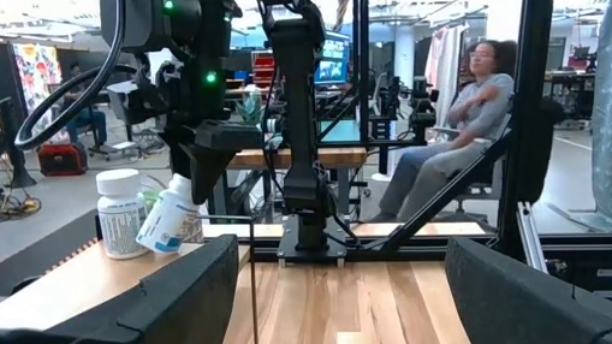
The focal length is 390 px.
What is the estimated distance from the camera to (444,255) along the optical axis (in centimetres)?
71.1

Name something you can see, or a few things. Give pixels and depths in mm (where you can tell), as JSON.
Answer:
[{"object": "seated person", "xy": [465, 124]}, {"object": "board", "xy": [82, 283], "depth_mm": 392}]

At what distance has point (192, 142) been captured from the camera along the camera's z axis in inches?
15.01

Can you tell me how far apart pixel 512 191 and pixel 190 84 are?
57.4 cm

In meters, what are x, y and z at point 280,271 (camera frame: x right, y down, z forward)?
(-0.046, 0.181, 0.702)

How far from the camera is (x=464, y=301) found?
93 millimetres

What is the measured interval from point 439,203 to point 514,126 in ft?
0.594

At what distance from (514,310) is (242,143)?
0.325 meters

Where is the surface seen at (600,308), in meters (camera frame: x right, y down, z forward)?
(0.050, 0.023, 0.064)

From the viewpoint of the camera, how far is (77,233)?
119.37 inches

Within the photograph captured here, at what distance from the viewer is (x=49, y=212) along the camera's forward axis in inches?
139.38

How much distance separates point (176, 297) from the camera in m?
0.068

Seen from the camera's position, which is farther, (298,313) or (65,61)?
(65,61)

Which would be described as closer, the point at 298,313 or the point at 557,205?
the point at 298,313

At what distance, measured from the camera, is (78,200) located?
12.643 feet

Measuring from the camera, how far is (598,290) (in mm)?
694

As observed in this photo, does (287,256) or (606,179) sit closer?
(287,256)

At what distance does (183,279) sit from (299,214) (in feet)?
2.122
